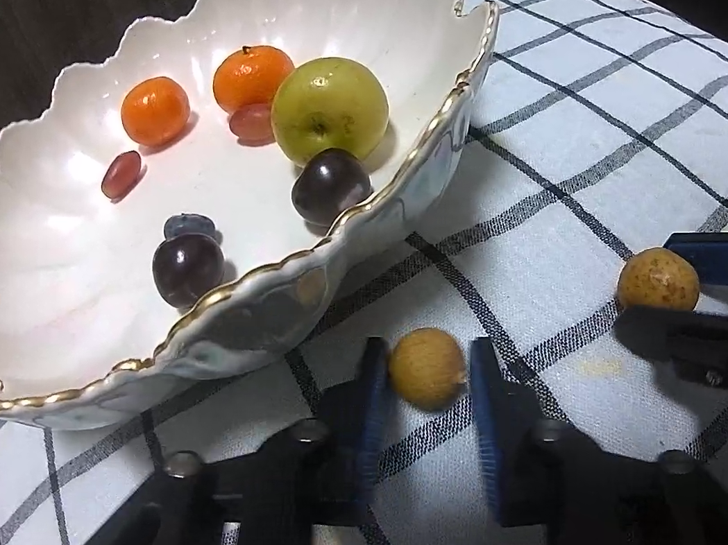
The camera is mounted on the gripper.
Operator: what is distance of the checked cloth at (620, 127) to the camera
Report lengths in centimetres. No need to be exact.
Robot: 19 cm
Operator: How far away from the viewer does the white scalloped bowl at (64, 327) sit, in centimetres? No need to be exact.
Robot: 13 cm
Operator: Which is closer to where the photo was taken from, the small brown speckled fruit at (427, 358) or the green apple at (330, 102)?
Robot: The small brown speckled fruit
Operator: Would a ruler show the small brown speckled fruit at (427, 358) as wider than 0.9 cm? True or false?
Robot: True
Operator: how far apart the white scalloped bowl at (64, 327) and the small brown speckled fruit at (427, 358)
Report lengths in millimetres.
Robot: 155 mm
